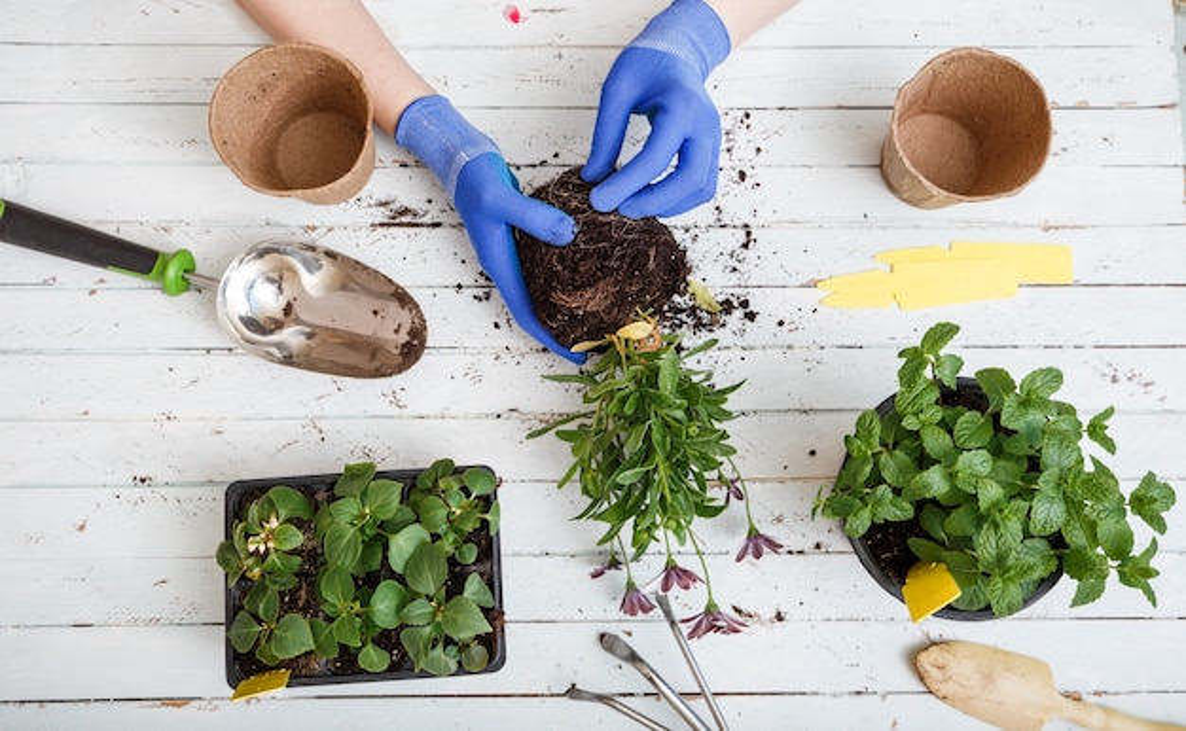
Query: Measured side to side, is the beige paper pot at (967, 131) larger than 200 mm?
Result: Nope
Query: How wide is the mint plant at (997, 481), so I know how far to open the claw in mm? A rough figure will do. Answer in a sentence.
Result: The mint plant at (997, 481) has a width of 182 mm.
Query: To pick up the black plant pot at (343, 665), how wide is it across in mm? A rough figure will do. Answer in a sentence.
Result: In reality, the black plant pot at (343, 665) is 161 mm wide.
